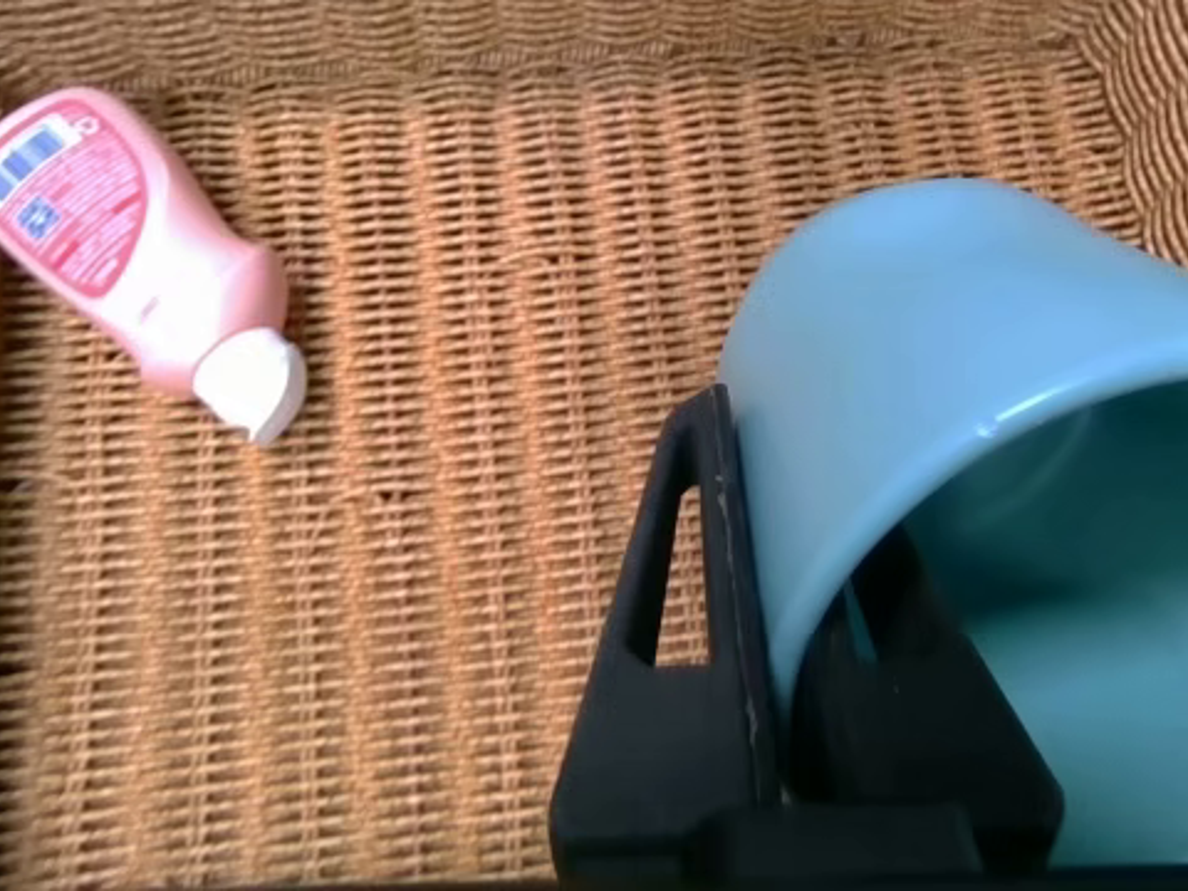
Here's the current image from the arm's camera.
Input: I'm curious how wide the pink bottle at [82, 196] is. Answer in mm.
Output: About 46 mm.
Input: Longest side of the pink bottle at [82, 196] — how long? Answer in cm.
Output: About 11.8 cm.
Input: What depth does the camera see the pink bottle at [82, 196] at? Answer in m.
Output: About 0.226 m.
